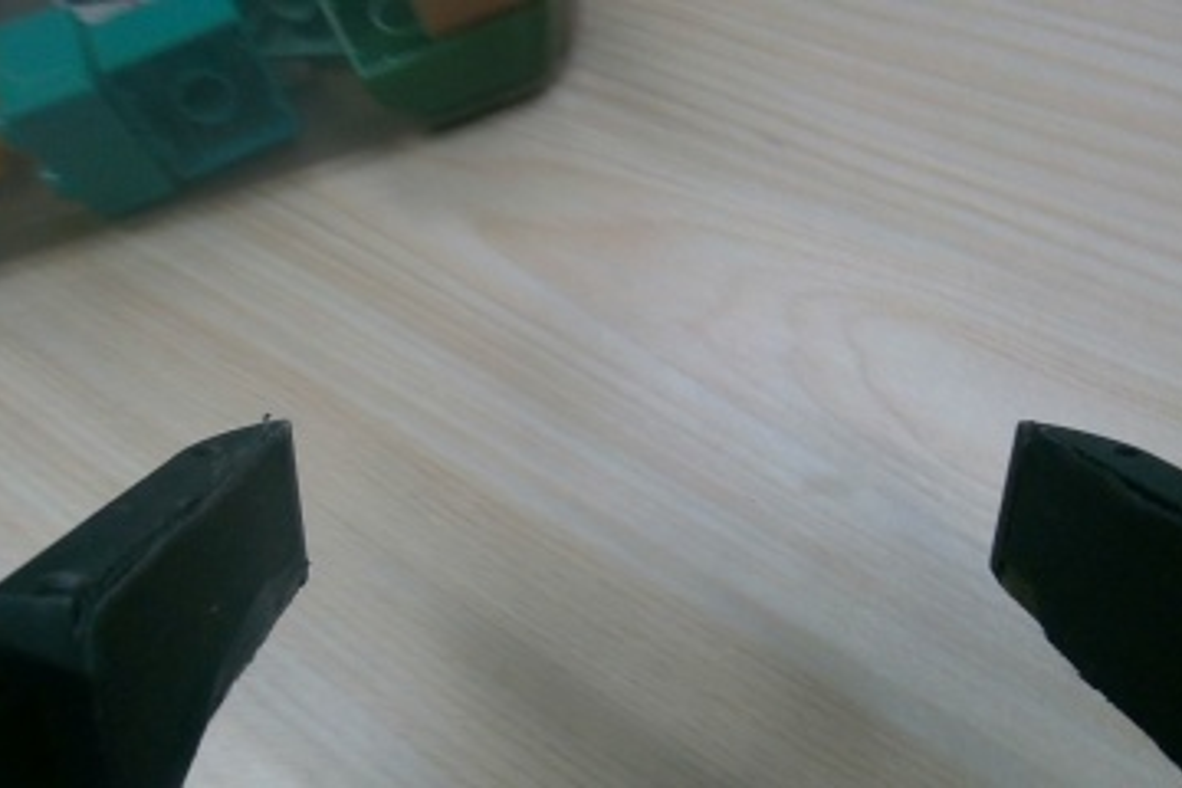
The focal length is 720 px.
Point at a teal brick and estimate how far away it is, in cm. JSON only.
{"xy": [54, 119], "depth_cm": 15.1}
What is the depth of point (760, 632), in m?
0.125
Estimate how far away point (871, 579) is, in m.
0.128
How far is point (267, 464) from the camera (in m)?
0.076
